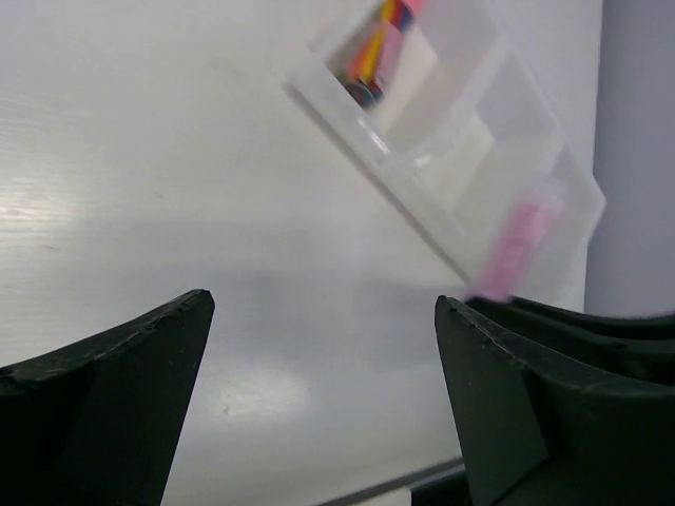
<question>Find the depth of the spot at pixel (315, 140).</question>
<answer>Approximately 0.370 meters.</answer>
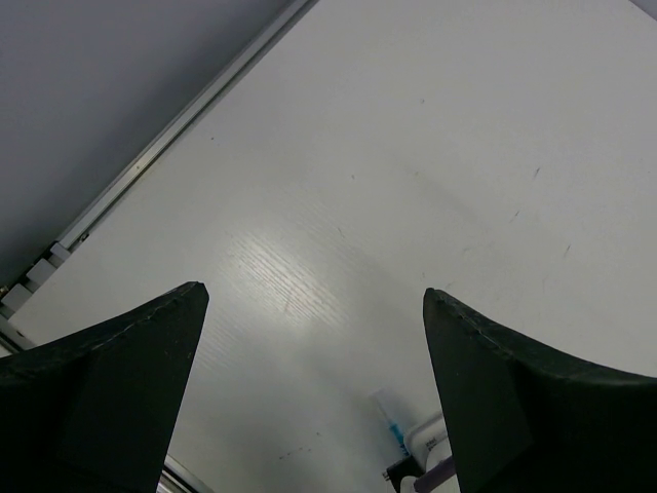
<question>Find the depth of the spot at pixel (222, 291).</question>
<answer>Approximately 0.362 meters.</answer>
